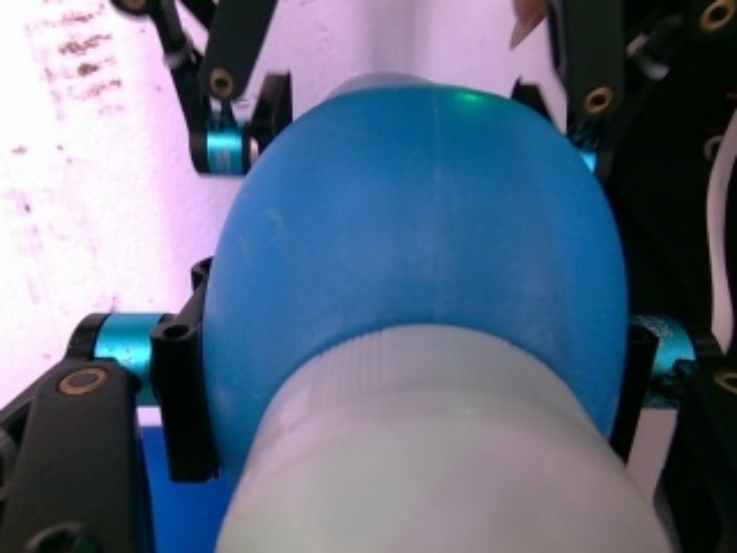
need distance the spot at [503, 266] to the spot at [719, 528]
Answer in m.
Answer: 0.046 m
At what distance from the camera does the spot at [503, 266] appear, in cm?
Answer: 8.0 cm
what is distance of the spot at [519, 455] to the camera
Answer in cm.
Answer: 5.6 cm
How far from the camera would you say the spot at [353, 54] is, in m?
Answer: 0.247 m
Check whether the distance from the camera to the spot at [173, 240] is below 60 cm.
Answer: Yes
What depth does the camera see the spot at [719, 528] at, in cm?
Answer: 7.2 cm
